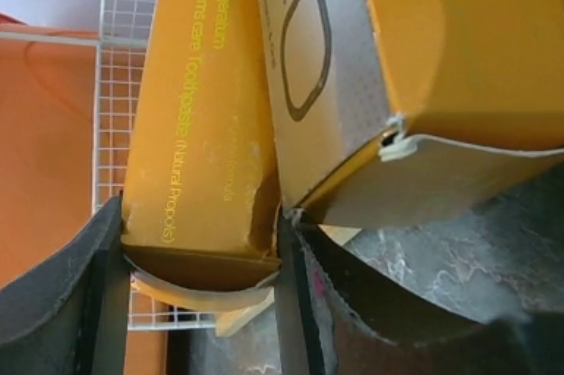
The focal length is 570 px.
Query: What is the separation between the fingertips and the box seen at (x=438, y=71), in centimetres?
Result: about 8.0 cm
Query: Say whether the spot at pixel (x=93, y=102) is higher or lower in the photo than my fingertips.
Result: higher
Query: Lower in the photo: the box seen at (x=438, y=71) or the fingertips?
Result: the fingertips
